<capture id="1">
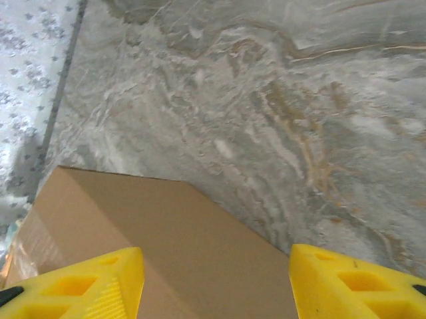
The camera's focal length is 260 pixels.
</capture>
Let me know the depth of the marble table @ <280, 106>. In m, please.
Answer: 0.288 m
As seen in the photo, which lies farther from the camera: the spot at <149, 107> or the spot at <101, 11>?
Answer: The spot at <101, 11>
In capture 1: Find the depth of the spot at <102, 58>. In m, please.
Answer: 0.494 m
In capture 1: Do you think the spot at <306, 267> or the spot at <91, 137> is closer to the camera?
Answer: The spot at <306, 267>
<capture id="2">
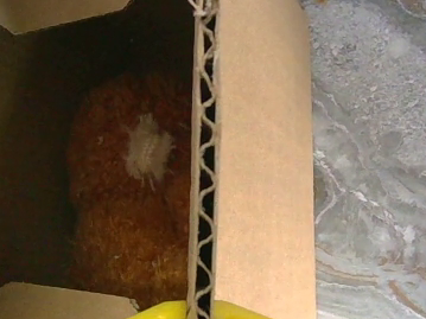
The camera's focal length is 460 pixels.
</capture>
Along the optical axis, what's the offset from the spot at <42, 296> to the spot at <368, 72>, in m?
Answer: 0.096 m
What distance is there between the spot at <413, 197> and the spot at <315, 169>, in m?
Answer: 0.056 m
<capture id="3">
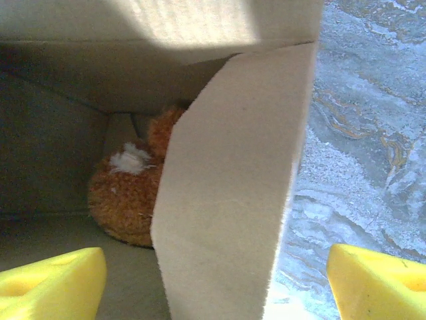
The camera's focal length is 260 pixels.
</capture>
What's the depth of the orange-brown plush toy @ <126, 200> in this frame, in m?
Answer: 0.186 m
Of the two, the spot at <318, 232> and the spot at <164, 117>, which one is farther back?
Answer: The spot at <318, 232>
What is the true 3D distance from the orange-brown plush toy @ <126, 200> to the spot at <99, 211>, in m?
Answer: 0.024 m
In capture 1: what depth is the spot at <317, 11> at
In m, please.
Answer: 0.278 m
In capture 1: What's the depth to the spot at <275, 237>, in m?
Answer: 0.271 m
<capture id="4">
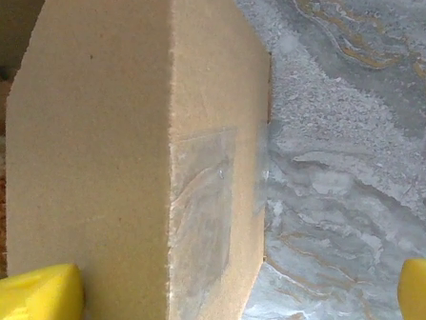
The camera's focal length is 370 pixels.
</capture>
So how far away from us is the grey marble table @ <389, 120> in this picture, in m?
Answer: 0.219 m
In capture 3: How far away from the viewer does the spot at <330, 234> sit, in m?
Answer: 0.238 m
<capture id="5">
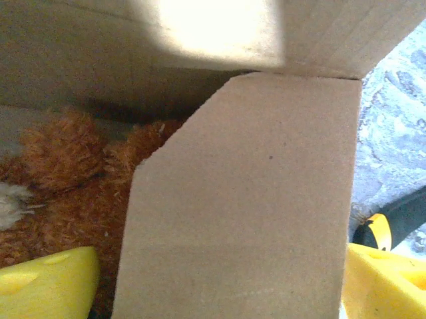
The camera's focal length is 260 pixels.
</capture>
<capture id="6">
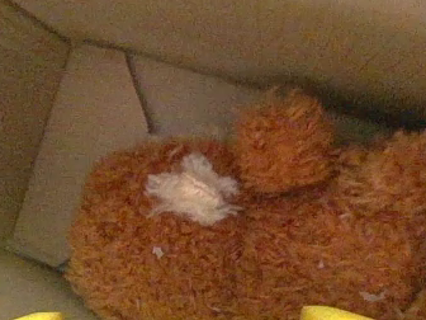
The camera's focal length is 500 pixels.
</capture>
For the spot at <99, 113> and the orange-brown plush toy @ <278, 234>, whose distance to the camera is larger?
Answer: The spot at <99, 113>
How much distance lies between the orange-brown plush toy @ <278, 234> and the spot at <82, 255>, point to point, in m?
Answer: 0.080 m
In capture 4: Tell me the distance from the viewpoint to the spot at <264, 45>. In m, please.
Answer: 0.215 m
